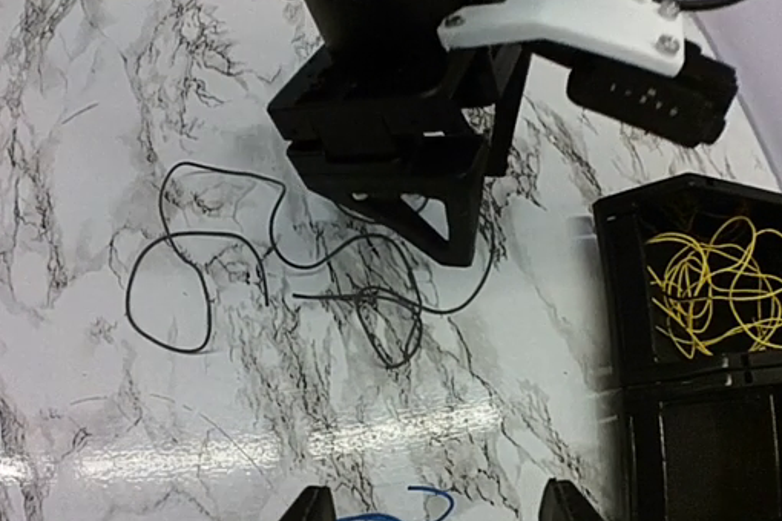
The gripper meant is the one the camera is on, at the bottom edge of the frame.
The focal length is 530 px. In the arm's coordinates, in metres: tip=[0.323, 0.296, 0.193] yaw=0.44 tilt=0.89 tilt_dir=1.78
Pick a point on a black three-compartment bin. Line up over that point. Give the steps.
Black three-compartment bin: pixel (739, 445)
Spot straight below the gripper: (343, 477)
Offset right in the image ~ 0.277 m
Offset up in the image ~ 0.001 m
Image right, in the arm's axes = (cos(yaw), sin(yaw)) = (cos(0.44), sin(0.44)) = (0.905, 0.426)
Image up, in the arm's axes = (-sin(yaw), cos(yaw)) = (-0.426, 0.905)
Move = offset right * image right + offset up * image up = 0.277 * (0.905, 0.426) + 0.001 * (-0.426, 0.905) = (0.250, 0.119) m
Target = tip + move = (0.323, 0.296) + (0.250, 0.119) = (0.573, 0.415) m
Length of the move = sqrt(0.250**2 + 0.119**2) = 0.277 m
Lined up before the move (within 0.02 m)? 0.277 >= 0.02, so no
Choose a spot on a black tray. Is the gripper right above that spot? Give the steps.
Black tray: pixel (690, 204)
Spot straight below the gripper: (343, 477)
Offset right in the image ~ 0.209 m
Offset up in the image ~ 0.158 m
Image right, in the arm's axes = (cos(yaw), sin(yaw)) = (cos(0.44), sin(0.44)) = (0.905, 0.426)
Image up, in the arm's axes = (-sin(yaw), cos(yaw)) = (-0.426, 0.905)
Move = offset right * image right + offset up * image up = 0.209 * (0.905, 0.426) + 0.158 * (-0.426, 0.905) = (0.122, 0.232) m
Target = tip + move = (0.323, 0.296) + (0.122, 0.232) = (0.445, 0.528) m
Length of the move = sqrt(0.122**2 + 0.232**2) = 0.262 m
Lined up (within 0.02 m)? 0.262 >= 0.02, so no
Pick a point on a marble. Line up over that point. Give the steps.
Marble: pixel (129, 468)
Spot straight below the gripper: (343, 477)
Offset right in the image ~ -0.114 m
Offset up in the image ~ -0.005 m
Image right, in the arm's axes = (cos(yaw), sin(yaw)) = (cos(0.44), sin(0.44)) = (0.905, 0.426)
Image up, in the arm's axes = (-sin(yaw), cos(yaw)) = (-0.426, 0.905)
Move = offset right * image right + offset up * image up = -0.114 * (0.905, 0.426) + (-0.005) * (-0.426, 0.905) = (-0.101, -0.053) m
Target = tip + move = (0.323, 0.296) + (-0.101, -0.053) = (0.222, 0.243) m
Length of the move = sqrt((-0.101)**2 + (-0.053)**2) = 0.114 m
Lined up before the move (within 0.02 m)? 0.114 >= 0.02, so no
